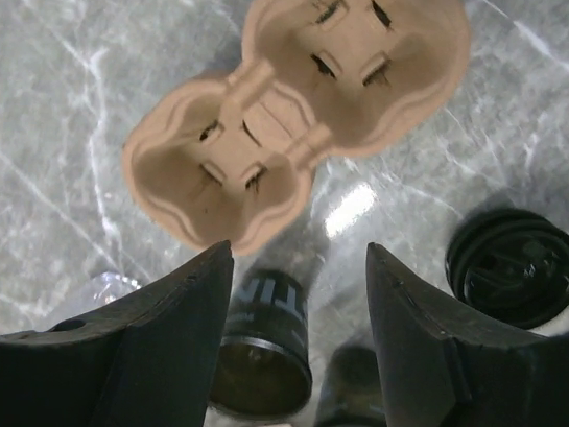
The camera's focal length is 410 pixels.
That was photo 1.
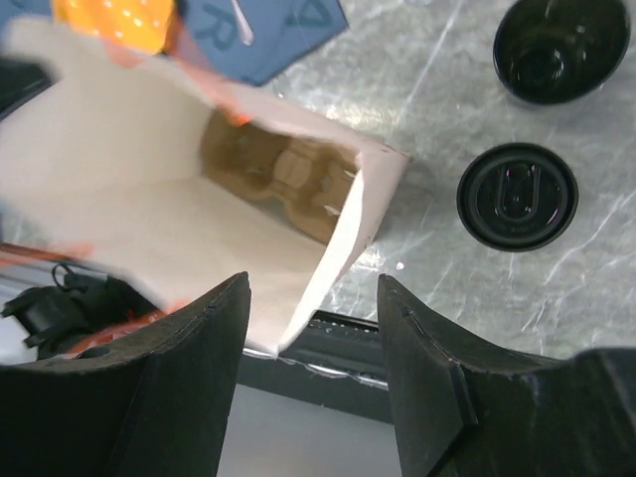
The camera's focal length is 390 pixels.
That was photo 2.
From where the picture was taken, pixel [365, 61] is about 429mm away.
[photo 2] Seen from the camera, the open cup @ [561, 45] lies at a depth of 340mm.
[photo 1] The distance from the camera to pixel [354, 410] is 314mm.
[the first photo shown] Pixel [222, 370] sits 312mm from the camera.
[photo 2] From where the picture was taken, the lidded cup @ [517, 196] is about 305mm away.
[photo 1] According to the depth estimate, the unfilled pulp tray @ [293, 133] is 232mm from the camera.
